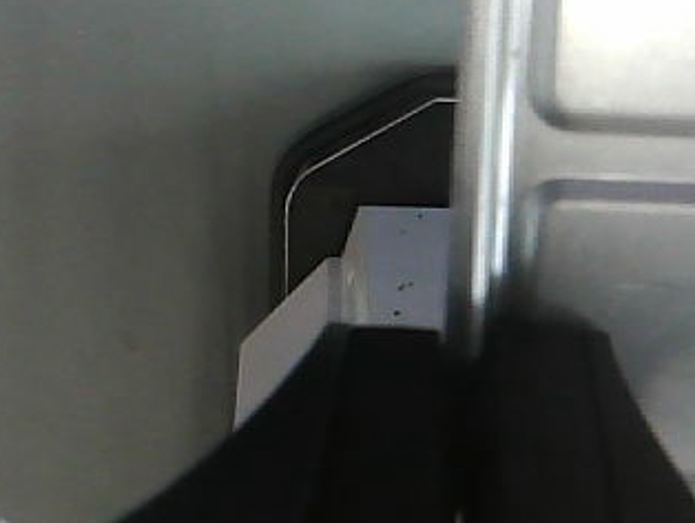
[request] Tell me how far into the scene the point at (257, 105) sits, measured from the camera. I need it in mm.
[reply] 992
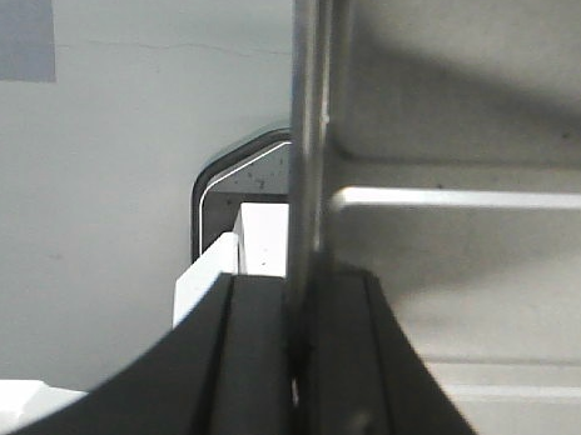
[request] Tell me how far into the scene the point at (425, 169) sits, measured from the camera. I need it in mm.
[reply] 131
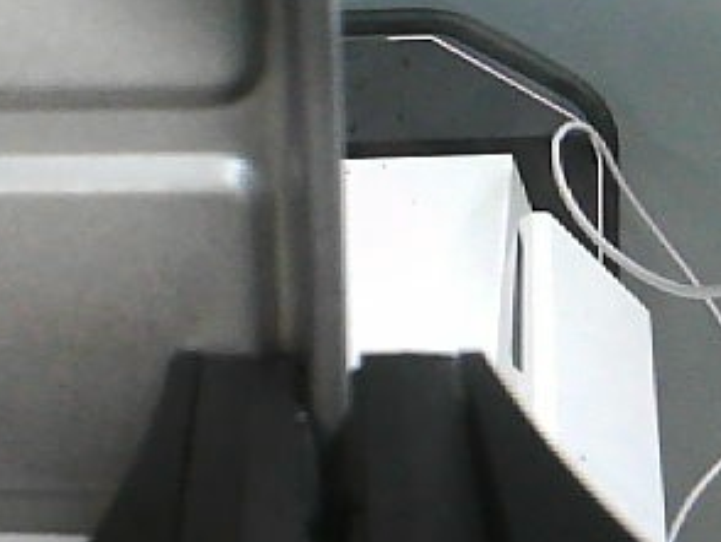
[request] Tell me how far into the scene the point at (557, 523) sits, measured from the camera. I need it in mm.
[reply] 87
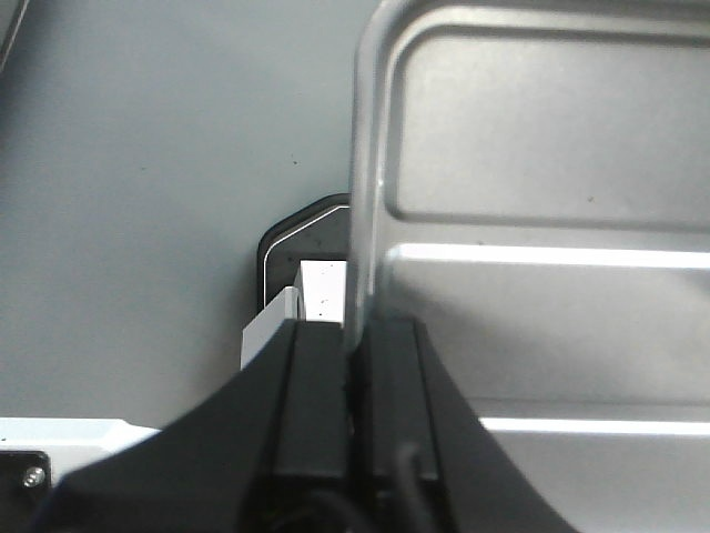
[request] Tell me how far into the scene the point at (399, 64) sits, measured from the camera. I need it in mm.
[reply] 102
